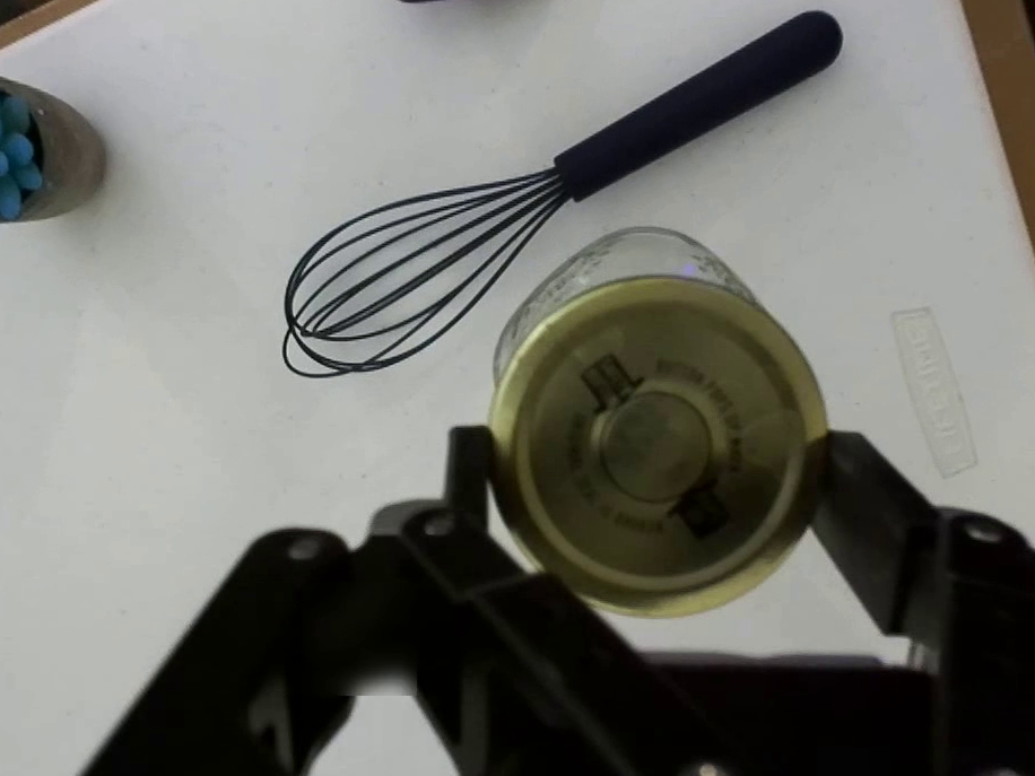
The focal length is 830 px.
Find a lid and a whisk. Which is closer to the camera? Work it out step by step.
Lid: at (658, 412), depth ≈ 16.0 cm
Whisk: at (446, 237), depth ≈ 38.2 cm
Compare the depths: 16.0 < 38.2
Closer: lid
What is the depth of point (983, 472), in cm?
36.6
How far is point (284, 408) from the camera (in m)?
0.414
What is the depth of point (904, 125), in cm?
34.7
